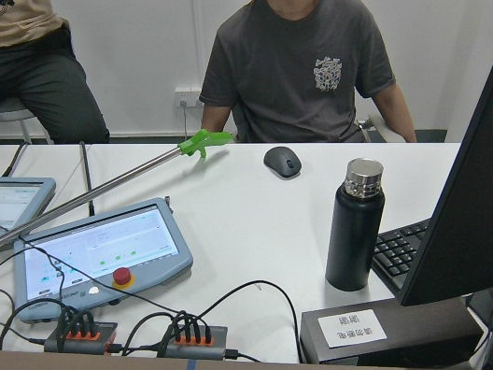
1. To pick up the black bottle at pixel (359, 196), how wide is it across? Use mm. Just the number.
68
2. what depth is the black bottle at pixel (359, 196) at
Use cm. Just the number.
61.1
